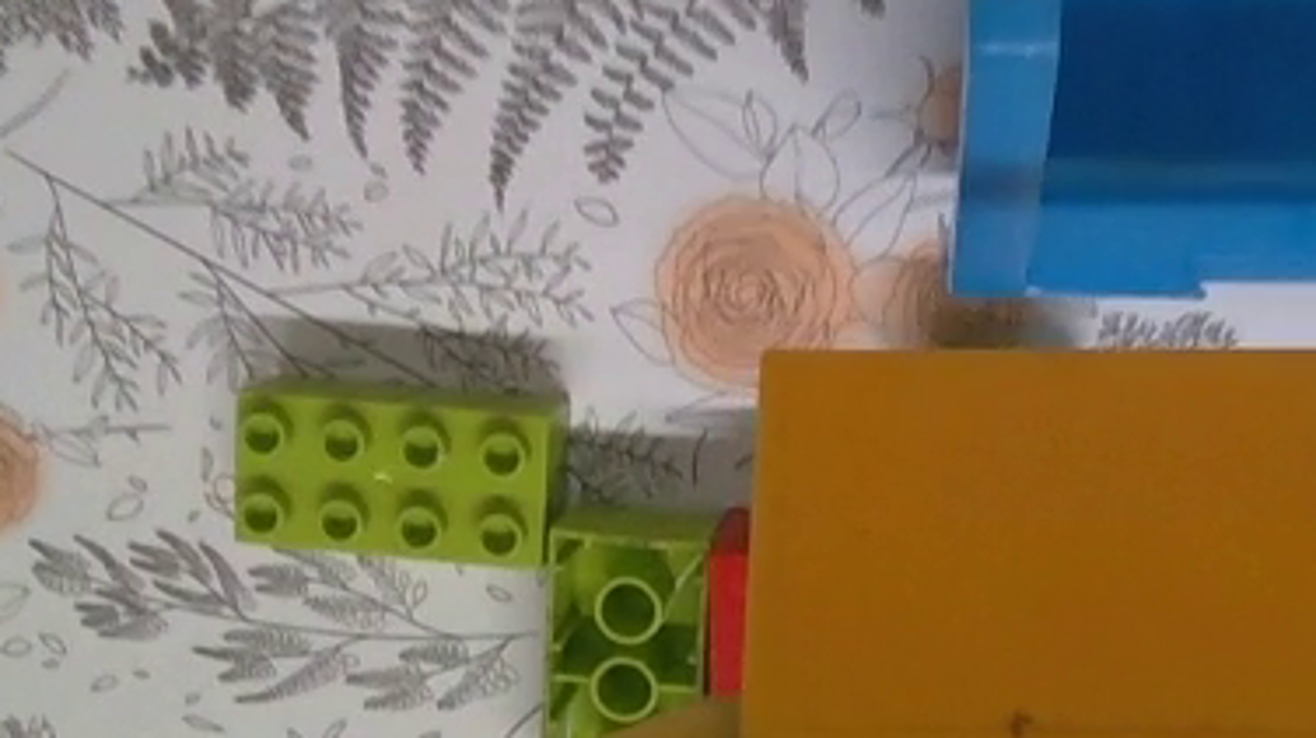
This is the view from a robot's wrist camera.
[request] Give your best guess for how wide the small green brick at x=365, y=470 is. Report lengths in cm.
[reply] Approximately 3.1 centimeters.
[request] Longest visible extent of the small green brick at x=365, y=470, in cm?
[reply] Approximately 6.4 centimeters.
